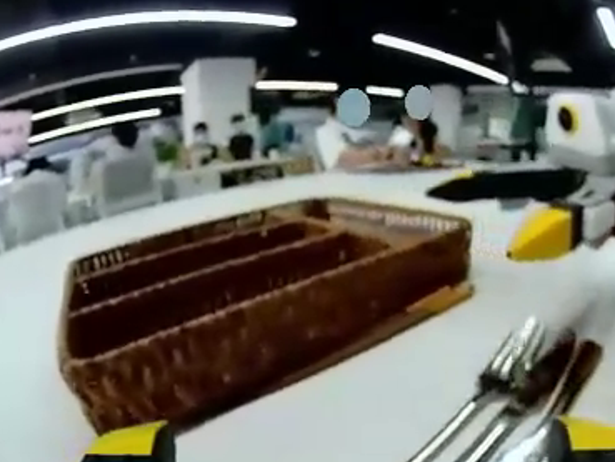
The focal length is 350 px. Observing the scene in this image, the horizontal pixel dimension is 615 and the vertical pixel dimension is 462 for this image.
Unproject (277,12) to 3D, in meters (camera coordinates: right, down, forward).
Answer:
(-0.406, -2.533, 3.518)

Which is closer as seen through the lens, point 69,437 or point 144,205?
point 69,437

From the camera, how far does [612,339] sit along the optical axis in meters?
0.176

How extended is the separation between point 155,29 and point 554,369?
4616 millimetres

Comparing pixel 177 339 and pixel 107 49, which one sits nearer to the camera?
pixel 177 339

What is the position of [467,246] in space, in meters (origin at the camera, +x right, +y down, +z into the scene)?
(0.150, 0.012, 0.309)

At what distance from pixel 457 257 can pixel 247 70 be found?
4.535 metres

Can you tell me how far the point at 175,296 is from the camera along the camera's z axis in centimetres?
24.3

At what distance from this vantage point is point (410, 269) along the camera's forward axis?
0.858ft

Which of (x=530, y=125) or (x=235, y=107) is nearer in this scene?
(x=530, y=125)

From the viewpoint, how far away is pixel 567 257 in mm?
335

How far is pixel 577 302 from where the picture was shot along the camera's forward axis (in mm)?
235

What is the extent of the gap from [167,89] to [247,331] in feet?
16.442

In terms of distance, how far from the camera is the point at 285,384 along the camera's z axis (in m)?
0.192

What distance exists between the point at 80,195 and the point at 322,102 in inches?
135.01

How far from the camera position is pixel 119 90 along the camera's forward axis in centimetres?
411.7

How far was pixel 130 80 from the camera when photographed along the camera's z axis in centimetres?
409.8
